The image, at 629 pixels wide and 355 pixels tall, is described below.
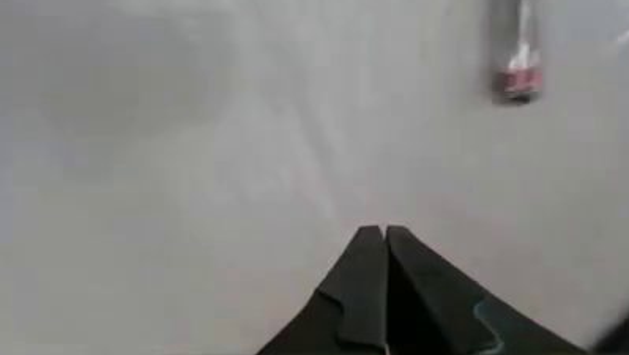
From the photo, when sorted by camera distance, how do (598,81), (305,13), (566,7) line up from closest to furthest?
(305,13) → (566,7) → (598,81)

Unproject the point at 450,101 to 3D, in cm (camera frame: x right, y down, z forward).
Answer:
(5.0, -2.8, 18.9)

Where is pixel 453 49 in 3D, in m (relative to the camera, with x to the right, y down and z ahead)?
(0.050, -0.046, 0.182)

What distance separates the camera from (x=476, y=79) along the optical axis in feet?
0.630

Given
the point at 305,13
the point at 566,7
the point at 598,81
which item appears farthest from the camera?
the point at 598,81

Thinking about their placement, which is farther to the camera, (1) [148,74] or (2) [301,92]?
(2) [301,92]

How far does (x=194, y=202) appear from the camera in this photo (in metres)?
0.158

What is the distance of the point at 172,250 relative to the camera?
6.30 inches

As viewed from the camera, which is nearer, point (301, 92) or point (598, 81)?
point (301, 92)

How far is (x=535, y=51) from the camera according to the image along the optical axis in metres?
0.201

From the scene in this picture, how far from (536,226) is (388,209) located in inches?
3.53

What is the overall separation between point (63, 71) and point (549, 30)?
17.3 cm

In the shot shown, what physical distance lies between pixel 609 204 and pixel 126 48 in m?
0.242

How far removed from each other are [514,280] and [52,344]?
0.641ft

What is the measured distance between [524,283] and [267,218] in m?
0.148

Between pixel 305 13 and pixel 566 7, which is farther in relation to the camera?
pixel 566 7

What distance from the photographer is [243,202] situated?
0.543ft

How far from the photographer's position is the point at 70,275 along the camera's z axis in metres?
0.149

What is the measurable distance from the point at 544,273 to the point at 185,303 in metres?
0.180

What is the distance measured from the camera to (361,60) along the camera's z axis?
0.548ft

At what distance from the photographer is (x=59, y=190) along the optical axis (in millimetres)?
139

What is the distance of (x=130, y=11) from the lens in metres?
0.132

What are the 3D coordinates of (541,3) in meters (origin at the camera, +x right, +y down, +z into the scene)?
(0.087, -0.067, 0.194)
